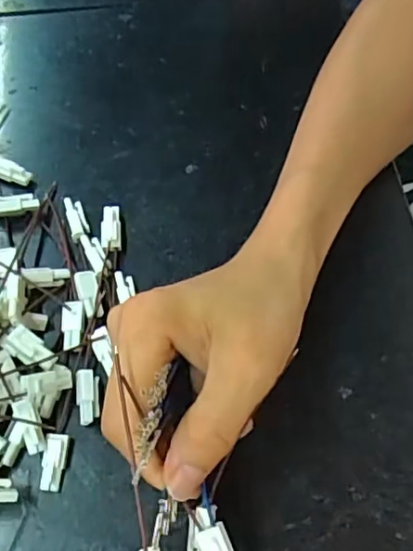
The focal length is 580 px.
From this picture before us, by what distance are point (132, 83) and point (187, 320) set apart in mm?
215

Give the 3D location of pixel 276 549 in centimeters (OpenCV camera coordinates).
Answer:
(3.1, 12.1, 26.1)

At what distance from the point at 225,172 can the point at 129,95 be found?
0.09m

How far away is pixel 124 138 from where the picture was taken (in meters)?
0.36

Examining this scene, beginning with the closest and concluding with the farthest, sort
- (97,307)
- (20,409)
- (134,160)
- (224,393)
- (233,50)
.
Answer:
(224,393)
(20,409)
(97,307)
(134,160)
(233,50)

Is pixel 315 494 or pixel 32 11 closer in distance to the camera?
pixel 315 494

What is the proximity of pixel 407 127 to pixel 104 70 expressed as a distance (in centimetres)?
19.6

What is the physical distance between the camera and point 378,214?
32.8 cm

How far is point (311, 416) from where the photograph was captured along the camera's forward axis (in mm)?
287

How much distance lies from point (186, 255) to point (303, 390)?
0.10 meters

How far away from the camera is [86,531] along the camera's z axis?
259 millimetres

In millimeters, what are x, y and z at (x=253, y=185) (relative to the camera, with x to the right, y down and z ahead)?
(27, -53, 342)

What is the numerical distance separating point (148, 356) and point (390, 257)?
166mm

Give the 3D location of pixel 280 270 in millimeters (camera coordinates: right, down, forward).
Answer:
(32, -2, 253)

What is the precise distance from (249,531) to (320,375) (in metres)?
0.08

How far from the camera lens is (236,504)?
26.8cm

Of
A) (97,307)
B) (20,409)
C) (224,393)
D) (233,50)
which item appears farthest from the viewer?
(233,50)

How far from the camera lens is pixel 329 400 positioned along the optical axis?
29.0cm

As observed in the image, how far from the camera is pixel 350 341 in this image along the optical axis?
0.994 ft

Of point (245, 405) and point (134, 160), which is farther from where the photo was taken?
point (134, 160)

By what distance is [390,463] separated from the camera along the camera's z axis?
0.28 m

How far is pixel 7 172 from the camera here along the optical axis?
1.091 ft

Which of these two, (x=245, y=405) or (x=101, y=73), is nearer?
(x=245, y=405)
